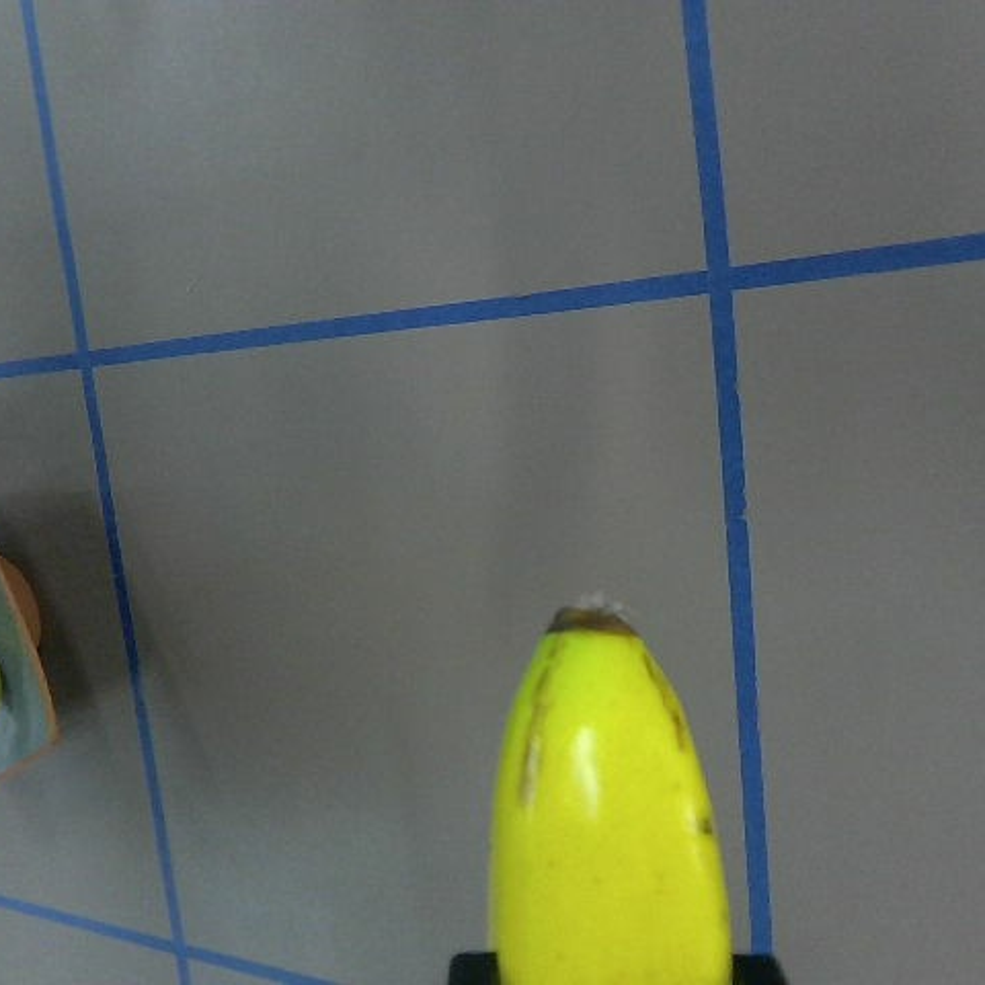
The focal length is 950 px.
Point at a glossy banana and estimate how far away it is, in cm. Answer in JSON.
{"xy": [606, 862], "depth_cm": 13.9}
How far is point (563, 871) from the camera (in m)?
0.139
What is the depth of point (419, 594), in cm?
50.5
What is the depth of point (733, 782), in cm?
44.4
